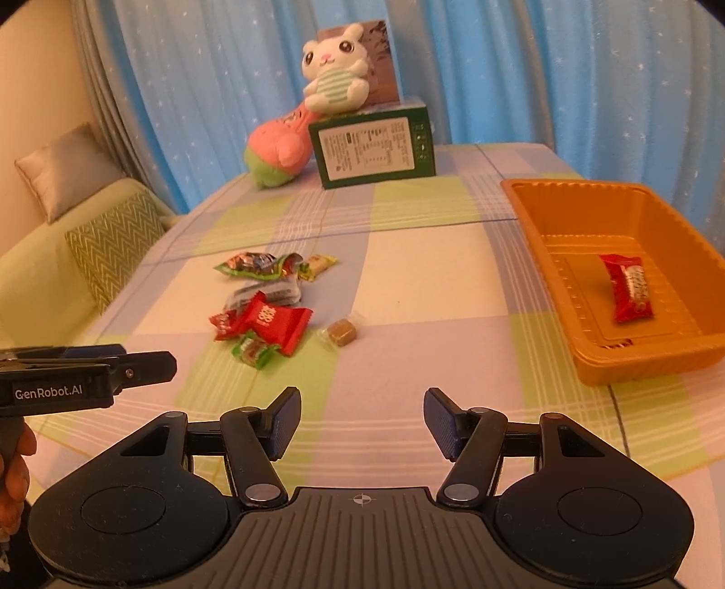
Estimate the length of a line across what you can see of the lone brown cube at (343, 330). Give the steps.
Physical span ≈ 2.4 cm
Edges: (330, 340), (354, 324)
Span in the image = √((354 - 330)² + (340 - 324)²) = 29 px
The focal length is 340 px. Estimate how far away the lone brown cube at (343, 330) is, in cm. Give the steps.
Distance = focal length · physical span / span in the image = 340 · 2.4 / 29 = 28.1 cm
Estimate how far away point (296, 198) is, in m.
0.570
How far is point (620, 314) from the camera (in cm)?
23.2
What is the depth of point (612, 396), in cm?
19.4
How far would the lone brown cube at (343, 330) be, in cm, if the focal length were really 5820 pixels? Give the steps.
Distance = focal length · physical span / span in the image = 5820 · 2.4 / 29 = 481.7 cm
